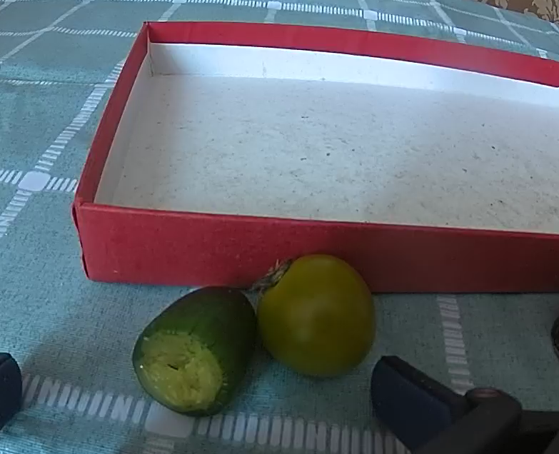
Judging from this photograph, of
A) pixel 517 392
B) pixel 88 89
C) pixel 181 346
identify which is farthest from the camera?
pixel 88 89

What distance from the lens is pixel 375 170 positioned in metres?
0.249

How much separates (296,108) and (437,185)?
0.296 ft

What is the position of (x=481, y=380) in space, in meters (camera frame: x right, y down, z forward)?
(0.069, 0.050, 0.164)

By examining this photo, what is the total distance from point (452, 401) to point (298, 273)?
0.061m

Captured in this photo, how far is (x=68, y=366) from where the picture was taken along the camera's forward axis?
5.86 inches

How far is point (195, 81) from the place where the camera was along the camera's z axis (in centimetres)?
30.5

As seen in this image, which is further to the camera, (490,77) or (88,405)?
(490,77)

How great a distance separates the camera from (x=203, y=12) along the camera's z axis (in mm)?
435

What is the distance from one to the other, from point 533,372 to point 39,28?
1.369 feet

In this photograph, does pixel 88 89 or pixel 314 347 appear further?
pixel 88 89

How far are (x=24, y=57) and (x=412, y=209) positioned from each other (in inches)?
11.07

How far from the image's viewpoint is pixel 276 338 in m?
0.146

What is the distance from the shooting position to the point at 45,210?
0.677ft

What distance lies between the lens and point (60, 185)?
22.2 cm

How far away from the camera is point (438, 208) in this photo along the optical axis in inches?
9.15

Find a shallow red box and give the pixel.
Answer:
[283,255]

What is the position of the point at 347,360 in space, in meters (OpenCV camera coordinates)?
(0.020, 0.038, 0.147)

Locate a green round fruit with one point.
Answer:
[315, 316]
